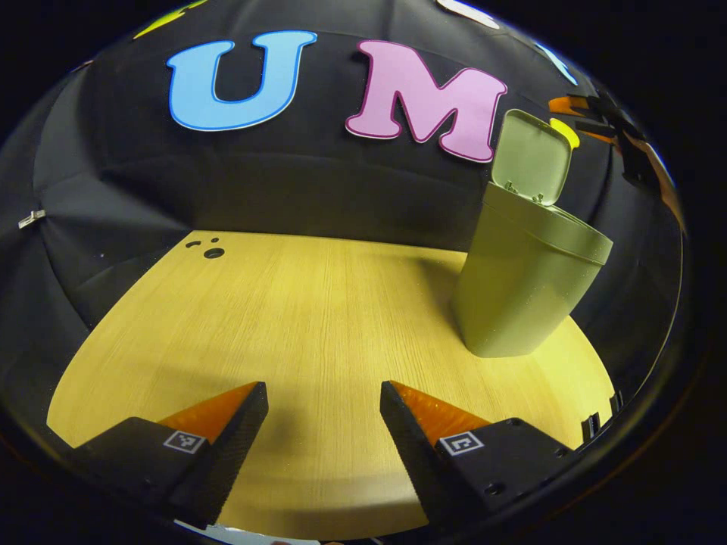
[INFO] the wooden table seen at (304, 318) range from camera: 0.401 m.
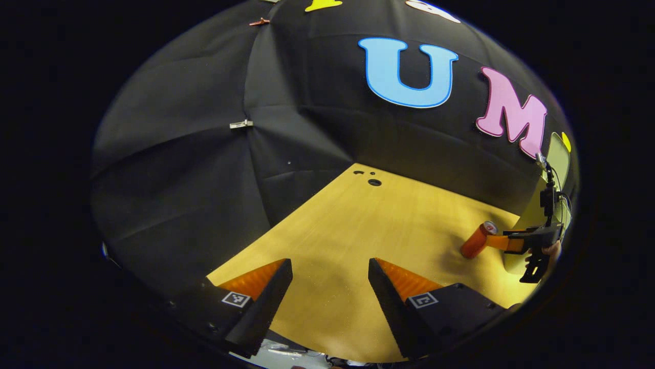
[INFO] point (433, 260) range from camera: 0.311 m.
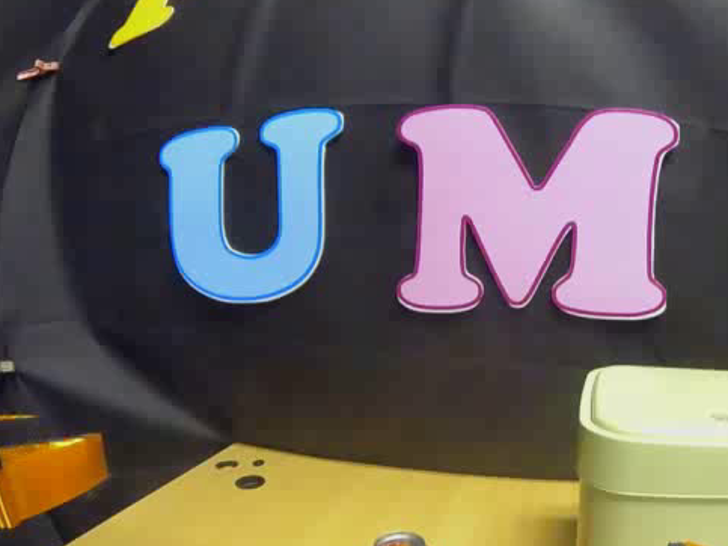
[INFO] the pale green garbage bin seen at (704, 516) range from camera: 0.224 m.
